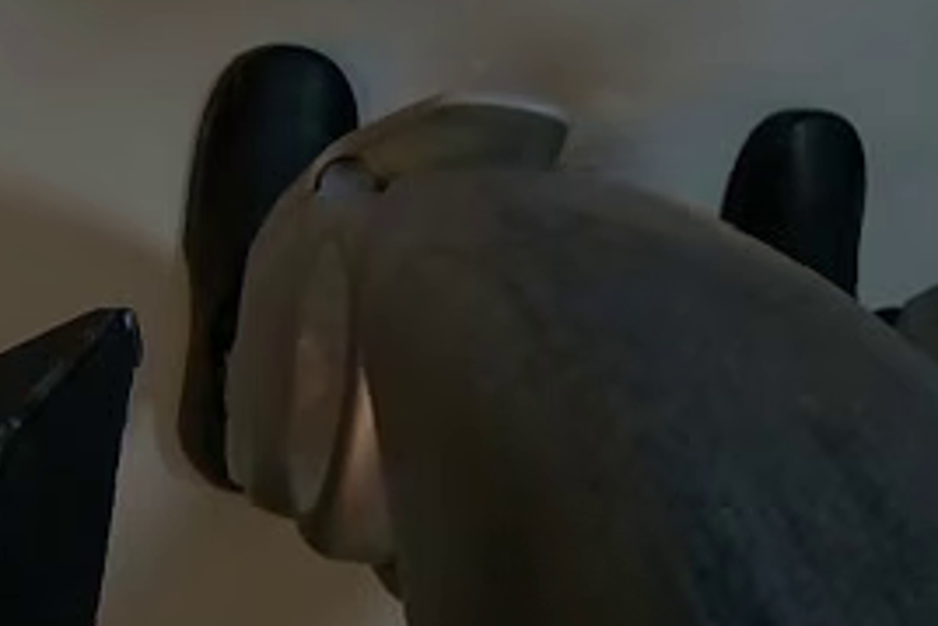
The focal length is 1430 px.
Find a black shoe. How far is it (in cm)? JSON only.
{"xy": [278, 106], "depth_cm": 59.0}
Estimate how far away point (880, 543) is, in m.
0.129
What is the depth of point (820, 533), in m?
0.129
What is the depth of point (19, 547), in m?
0.086
